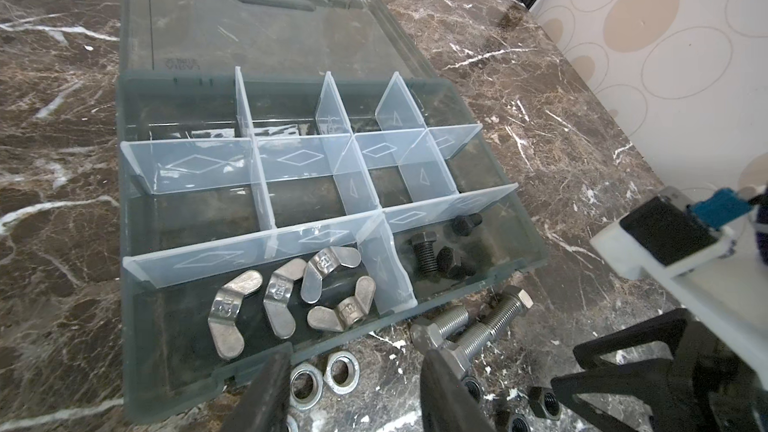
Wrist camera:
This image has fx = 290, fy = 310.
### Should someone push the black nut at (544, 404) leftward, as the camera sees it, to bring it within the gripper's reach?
yes

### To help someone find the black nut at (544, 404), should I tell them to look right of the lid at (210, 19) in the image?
yes

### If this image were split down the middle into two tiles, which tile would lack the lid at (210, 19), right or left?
right

